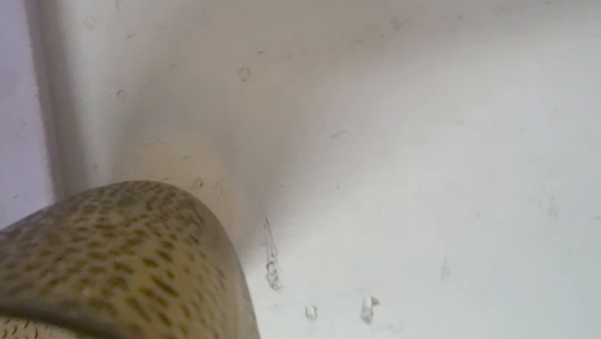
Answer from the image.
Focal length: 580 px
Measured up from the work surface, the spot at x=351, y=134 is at 0 cm.
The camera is 17 cm above the work surface.
